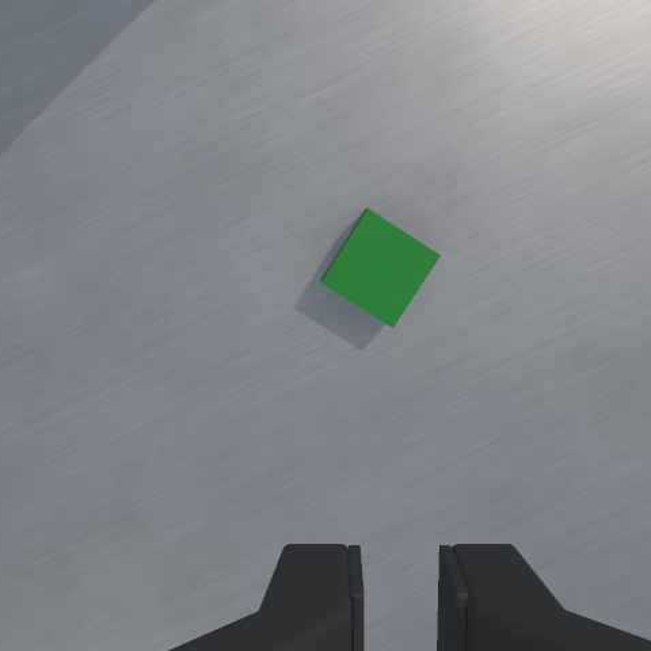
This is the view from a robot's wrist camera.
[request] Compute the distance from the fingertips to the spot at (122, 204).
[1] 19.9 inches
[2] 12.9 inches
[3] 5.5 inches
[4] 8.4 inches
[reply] [2]
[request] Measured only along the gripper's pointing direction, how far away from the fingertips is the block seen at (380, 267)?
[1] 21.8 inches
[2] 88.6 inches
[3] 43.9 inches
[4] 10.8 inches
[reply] [4]
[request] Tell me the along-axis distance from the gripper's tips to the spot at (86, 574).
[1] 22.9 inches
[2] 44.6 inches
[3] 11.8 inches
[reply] [3]
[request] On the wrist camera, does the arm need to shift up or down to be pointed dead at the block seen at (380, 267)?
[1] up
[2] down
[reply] [1]
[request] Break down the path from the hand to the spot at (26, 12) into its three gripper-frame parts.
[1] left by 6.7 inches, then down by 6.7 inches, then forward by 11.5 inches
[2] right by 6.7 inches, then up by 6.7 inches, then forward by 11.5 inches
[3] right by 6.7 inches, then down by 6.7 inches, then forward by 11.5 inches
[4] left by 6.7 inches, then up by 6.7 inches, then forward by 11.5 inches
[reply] [4]
